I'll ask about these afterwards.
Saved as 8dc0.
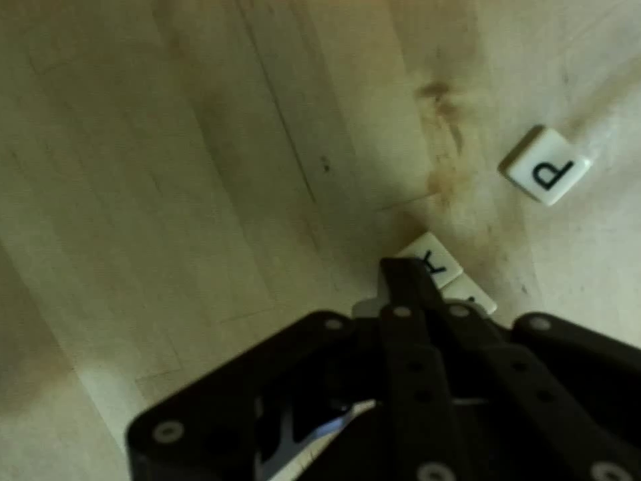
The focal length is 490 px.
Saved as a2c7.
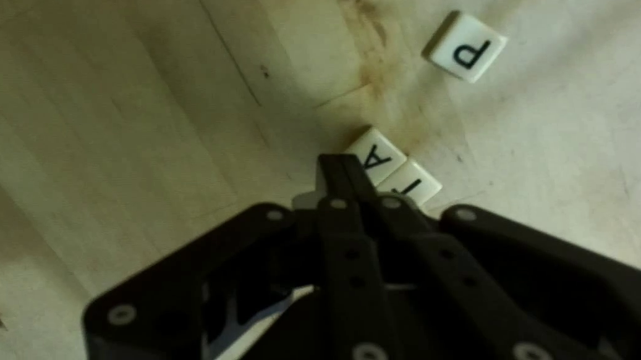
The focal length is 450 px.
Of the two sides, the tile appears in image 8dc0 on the right.
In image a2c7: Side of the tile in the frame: right.
